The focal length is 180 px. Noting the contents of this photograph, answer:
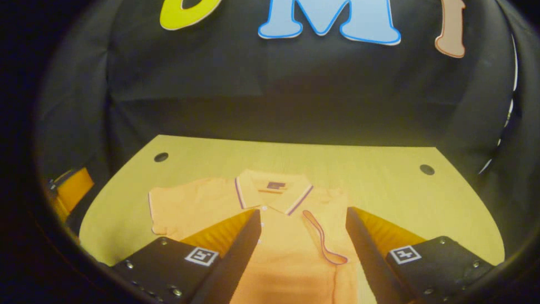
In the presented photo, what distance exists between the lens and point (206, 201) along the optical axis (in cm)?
37.2

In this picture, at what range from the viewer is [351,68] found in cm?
35.8

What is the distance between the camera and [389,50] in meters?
0.29

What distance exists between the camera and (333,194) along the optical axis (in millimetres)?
361

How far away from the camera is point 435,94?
1.085ft

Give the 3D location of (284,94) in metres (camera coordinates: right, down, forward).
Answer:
(0.034, -0.173, 0.451)

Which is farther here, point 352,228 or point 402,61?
point 402,61

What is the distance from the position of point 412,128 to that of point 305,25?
1.577 feet

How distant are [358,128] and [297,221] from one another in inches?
13.99

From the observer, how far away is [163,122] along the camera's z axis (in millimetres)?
596

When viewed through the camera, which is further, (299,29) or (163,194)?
(163,194)

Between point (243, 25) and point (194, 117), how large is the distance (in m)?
0.36

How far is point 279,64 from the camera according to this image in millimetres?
397

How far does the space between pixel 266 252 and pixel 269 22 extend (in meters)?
0.56

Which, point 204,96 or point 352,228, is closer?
point 352,228

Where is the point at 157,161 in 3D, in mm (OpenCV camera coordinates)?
(-377, 44, 506)

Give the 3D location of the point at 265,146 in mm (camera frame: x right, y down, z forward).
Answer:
(-15, -18, 559)

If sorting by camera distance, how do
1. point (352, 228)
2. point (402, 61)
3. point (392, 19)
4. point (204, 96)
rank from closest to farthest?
point (352, 228) → point (392, 19) → point (402, 61) → point (204, 96)

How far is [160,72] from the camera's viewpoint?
18.52 inches

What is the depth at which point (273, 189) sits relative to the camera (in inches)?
15.58

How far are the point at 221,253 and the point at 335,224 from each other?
27.4 centimetres

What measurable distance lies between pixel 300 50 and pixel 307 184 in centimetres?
36.6

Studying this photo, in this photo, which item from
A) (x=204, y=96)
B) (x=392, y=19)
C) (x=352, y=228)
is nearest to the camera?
(x=352, y=228)
